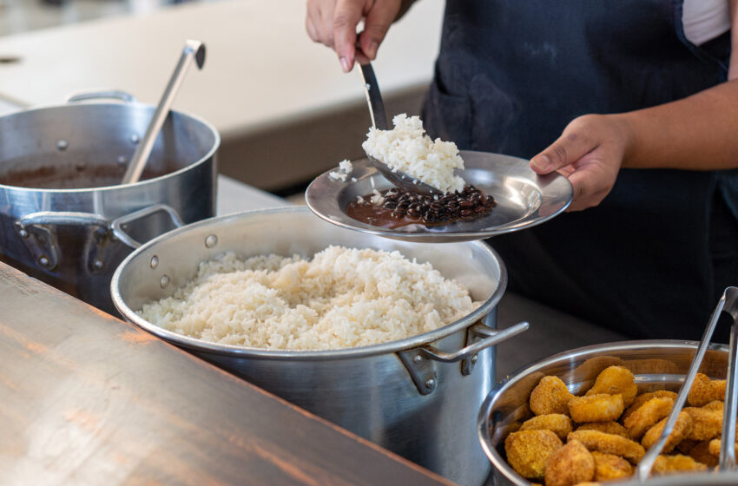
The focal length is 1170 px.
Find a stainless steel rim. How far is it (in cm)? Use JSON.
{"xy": [291, 356], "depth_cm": 86.4}
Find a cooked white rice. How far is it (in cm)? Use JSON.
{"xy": [312, 301], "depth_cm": 108.9}
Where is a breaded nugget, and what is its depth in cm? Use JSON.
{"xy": [609, 444], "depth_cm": 82.3}
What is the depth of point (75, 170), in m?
1.320
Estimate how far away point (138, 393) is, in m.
0.784
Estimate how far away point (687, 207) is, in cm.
127.8
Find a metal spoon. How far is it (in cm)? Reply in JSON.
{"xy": [164, 109], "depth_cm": 125.6}
